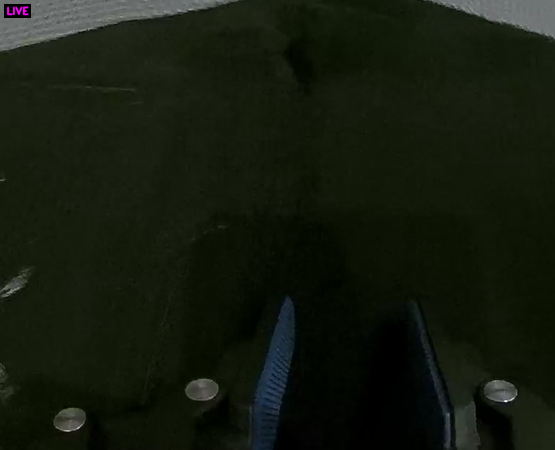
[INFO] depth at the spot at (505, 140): 17 cm.
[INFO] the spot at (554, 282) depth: 15 cm.
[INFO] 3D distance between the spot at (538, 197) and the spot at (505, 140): 3 cm.
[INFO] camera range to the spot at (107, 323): 13 cm.
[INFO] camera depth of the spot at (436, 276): 15 cm.
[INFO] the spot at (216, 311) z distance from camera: 13 cm.
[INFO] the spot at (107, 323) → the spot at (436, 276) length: 11 cm.
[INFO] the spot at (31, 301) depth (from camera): 13 cm.
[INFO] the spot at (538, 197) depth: 16 cm.
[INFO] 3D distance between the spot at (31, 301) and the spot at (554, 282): 19 cm.
